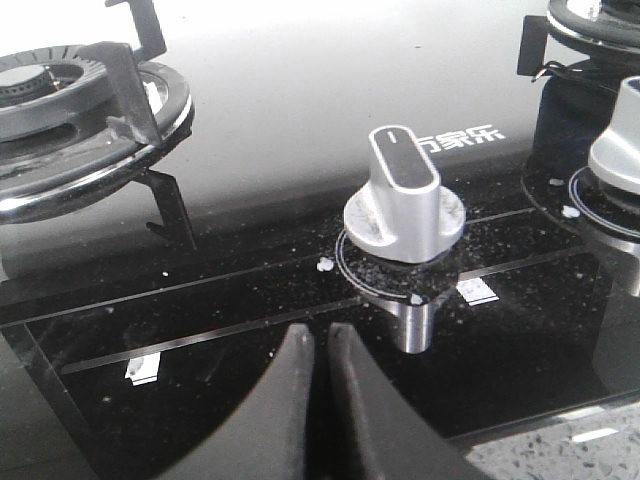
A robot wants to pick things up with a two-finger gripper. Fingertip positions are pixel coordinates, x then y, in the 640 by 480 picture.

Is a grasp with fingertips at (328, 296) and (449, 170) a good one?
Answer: Yes

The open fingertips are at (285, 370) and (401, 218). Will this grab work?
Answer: No

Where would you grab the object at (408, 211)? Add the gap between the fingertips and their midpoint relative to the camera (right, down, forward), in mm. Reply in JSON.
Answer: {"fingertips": [[316, 230], [494, 225]], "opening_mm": 66, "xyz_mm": [31, 3, 185]}

